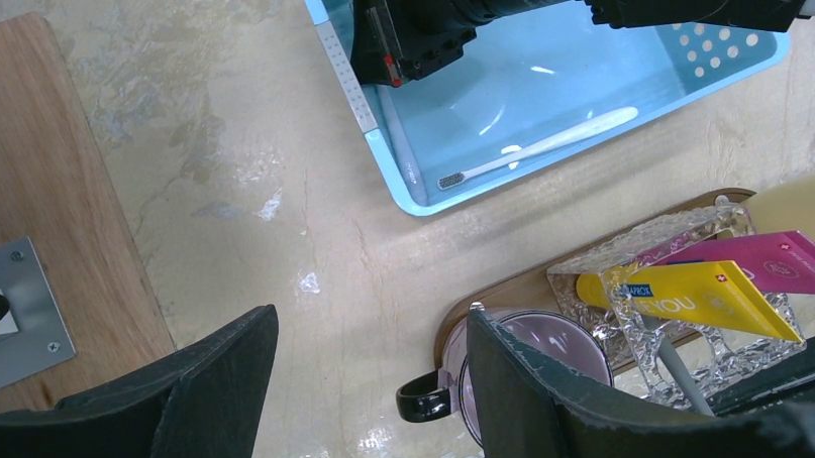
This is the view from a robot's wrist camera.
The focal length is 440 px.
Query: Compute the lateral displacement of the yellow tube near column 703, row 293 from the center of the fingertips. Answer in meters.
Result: right 0.158 m
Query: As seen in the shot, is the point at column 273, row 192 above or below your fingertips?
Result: above
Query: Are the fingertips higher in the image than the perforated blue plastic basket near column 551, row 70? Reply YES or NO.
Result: NO
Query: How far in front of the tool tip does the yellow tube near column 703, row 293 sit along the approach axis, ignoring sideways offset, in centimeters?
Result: 4.2 cm
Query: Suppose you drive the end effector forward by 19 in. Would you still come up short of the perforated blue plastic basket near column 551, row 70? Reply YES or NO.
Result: NO
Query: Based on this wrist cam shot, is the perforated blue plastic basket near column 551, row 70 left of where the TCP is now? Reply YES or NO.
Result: NO
